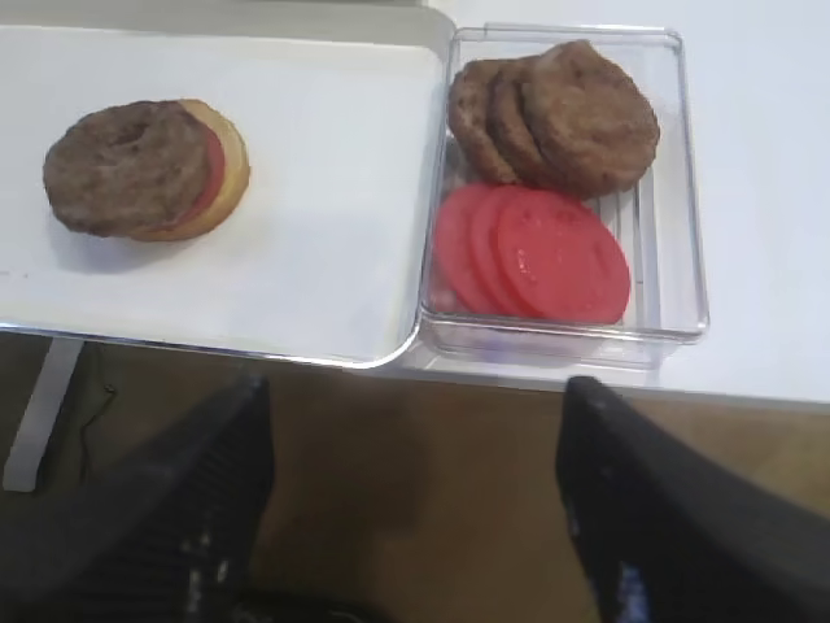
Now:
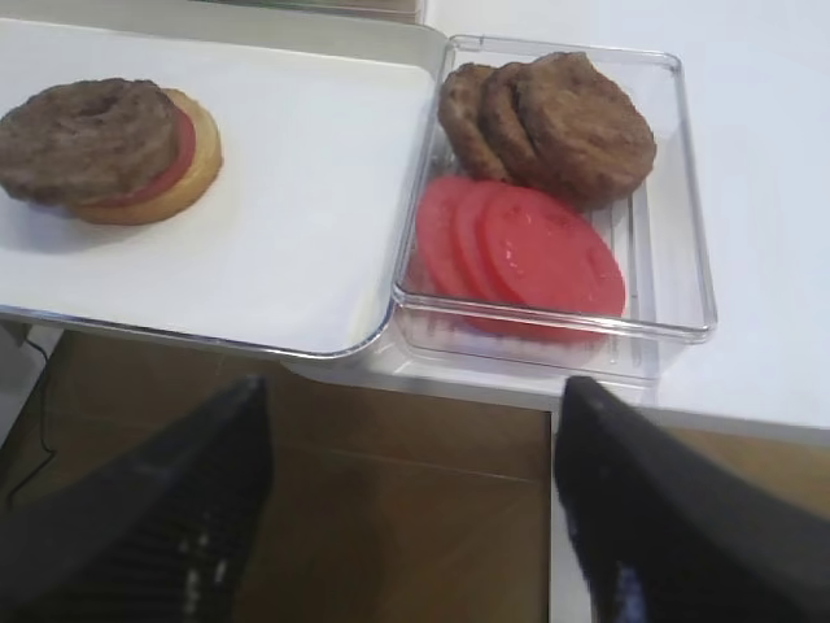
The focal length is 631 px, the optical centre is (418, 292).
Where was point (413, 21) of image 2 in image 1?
[417, 3]
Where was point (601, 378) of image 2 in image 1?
[607, 365]
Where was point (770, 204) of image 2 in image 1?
[771, 175]
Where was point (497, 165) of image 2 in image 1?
[506, 169]
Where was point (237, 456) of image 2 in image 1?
on the gripper
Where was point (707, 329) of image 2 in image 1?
[699, 333]
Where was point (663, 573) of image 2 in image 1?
on the gripper
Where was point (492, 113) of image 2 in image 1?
[499, 120]
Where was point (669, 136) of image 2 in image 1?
[673, 114]
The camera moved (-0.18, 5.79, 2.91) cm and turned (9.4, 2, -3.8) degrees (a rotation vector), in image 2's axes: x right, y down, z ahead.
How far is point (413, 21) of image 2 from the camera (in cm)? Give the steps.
Match in image 1: (417, 3)
Lens distortion: small
With the camera's turn undone = (417, 3) rotated by (-9.4, -2, 3.8) degrees = (410, 120)
Disparity in y = 120 - 21 = 99 px
Pixels from centre = 120 - 292 = -172 px
Depth = (focal length * move down - pixels from centre * move ahead) / disparity = (631 * 5.79 - (-172) * 2.91) / 99 = (3653.49 - (-500.52)) / 99 = 4154.01 / 99 = 42.0 cm
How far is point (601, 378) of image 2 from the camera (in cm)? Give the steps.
Match in image 1: (607, 365)
Lens distortion: small
With the camera's turn undone = (607, 365) rotated by (-9.4, -2, 3.8) degrees = (580, 484)
Disparity in y = 484 - 378 = 106 px
Pixels from centre = 484 - 292 = 192 px
Depth = (focal length * move down - pixels from centre * move ahead) / disparity = (631 * 5.79 - 192 * 2.91) / 106 = (3653.49 - 558.72) / 106 = 3094.77 / 106 = 29.2 cm
